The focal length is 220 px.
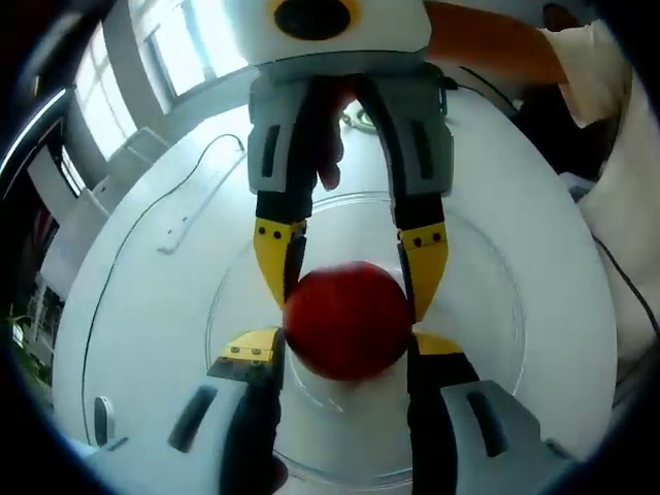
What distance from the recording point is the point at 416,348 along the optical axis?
0.285 ft

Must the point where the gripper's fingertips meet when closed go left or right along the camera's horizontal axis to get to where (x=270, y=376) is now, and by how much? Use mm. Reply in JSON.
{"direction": "left", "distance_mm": 22}

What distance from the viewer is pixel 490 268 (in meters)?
0.15

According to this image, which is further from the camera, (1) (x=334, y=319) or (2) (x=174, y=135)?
(2) (x=174, y=135)

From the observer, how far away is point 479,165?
24.1 centimetres

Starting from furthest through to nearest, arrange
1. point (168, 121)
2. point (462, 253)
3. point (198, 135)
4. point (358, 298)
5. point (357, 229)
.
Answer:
point (168, 121), point (198, 135), point (357, 229), point (462, 253), point (358, 298)

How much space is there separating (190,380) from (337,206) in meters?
0.23

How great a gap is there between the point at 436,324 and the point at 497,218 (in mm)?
136

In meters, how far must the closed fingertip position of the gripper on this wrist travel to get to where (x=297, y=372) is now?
0.05

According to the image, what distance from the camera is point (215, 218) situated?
268 millimetres

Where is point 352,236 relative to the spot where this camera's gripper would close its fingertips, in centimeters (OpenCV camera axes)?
(1.8, -5.0, 8.0)

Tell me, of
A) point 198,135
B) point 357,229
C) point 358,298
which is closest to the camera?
point 358,298

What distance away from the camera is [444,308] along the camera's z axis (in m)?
0.14

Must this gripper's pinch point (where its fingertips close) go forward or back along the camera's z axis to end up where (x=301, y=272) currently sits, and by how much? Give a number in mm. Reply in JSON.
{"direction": "forward", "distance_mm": 64}

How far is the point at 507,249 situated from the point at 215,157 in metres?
0.55

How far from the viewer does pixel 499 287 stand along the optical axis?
0.14 m

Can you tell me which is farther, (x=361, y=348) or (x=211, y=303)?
(x=211, y=303)

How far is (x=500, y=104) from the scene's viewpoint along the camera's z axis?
2.363 feet

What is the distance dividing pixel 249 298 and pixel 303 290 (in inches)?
4.13

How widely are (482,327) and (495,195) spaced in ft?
0.52

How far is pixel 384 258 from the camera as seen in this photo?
0.598 ft

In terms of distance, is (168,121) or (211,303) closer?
(211,303)

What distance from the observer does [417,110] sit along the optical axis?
77mm

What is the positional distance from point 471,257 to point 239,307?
0.21 metres

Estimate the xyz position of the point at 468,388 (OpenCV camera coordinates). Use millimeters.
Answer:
(45, 52, 50)

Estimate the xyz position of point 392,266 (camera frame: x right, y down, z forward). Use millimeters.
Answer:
(47, 25, 176)

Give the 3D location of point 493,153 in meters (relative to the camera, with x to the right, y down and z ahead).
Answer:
(0.244, -0.129, 0.255)
